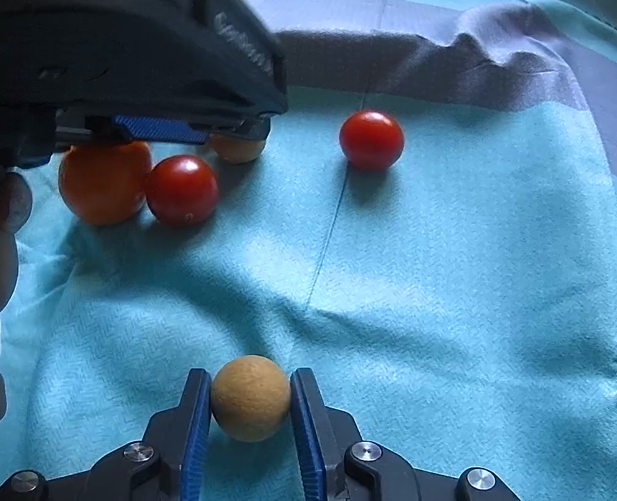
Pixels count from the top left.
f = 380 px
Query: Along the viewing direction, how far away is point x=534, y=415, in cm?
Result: 11 cm.
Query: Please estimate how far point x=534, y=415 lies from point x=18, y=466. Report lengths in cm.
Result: 19 cm.
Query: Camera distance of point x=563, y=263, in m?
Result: 0.13 m.
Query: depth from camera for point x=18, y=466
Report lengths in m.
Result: 0.09 m.
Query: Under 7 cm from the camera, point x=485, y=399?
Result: No.
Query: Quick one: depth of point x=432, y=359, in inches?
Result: 5 in.
